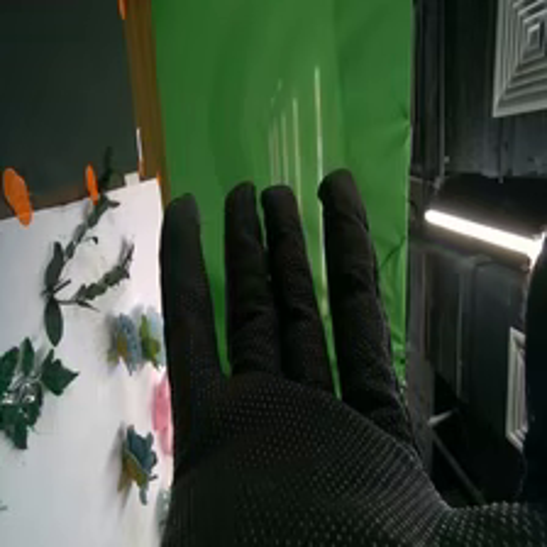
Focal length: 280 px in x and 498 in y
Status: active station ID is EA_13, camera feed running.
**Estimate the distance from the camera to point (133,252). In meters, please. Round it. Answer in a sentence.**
In camera coordinates, point (133,252) has a depth of 0.35m.

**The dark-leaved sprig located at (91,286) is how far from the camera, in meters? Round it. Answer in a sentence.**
In camera coordinates, the dark-leaved sprig located at (91,286) has a depth of 0.26m.

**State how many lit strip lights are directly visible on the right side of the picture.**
One

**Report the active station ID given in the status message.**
The active station ID is EA_13.

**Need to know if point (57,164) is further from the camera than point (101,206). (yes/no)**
no

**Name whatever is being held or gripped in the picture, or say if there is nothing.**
Nothing visible

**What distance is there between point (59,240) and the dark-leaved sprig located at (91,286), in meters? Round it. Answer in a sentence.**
Point (59,240) and the dark-leaved sprig located at (91,286) are 0.04m apart.

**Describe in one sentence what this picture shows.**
A black gloved hand with light dots is held up before a bright green panel, with leafy sprigs and flowers on a white surface to the left and a dark area with a lit strip light to the right.

